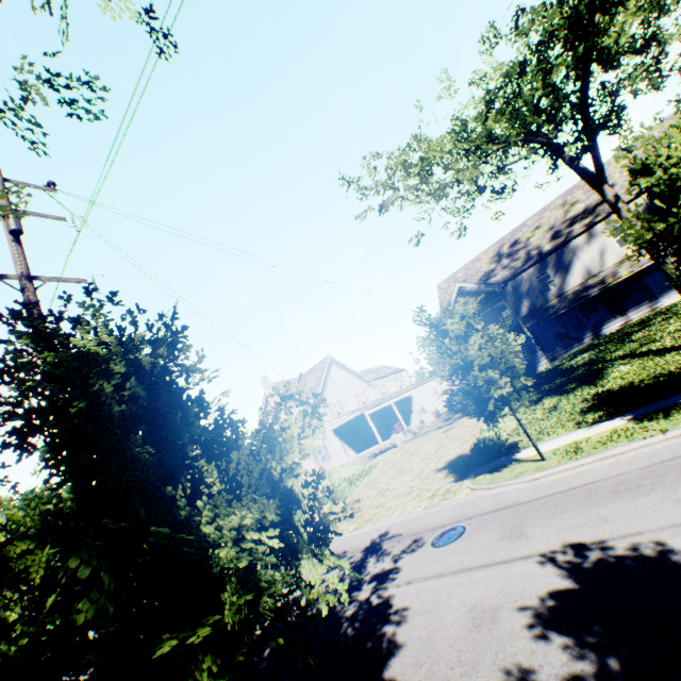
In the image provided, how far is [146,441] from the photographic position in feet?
11.1

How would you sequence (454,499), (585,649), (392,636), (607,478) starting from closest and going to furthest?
(585,649)
(392,636)
(607,478)
(454,499)

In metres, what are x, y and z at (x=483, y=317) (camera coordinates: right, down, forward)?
(15.74, -2.52, 37.44)

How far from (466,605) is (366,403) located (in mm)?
33958

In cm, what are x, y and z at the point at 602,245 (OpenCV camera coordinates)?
(1786, -649, 2319)

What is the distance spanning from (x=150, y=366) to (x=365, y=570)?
1005cm

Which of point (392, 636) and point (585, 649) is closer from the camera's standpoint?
point (585, 649)

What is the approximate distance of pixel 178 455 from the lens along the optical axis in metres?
3.23

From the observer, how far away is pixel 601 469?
8.86 m

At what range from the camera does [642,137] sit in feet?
29.1

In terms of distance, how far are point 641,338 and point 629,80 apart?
39.3 ft

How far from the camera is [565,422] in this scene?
45.4 feet

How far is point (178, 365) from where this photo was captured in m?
4.12

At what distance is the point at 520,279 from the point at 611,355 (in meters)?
10.1

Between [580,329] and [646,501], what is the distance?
2148cm

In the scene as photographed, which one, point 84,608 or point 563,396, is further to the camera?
point 563,396

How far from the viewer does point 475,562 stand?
7699 millimetres

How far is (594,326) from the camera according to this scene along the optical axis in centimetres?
2380

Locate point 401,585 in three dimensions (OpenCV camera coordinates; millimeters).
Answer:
(1503, 6027, 8367)

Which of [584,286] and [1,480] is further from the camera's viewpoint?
[584,286]

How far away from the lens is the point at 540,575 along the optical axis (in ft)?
20.3

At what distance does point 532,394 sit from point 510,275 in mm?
11263

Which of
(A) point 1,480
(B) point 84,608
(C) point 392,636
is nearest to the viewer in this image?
(B) point 84,608
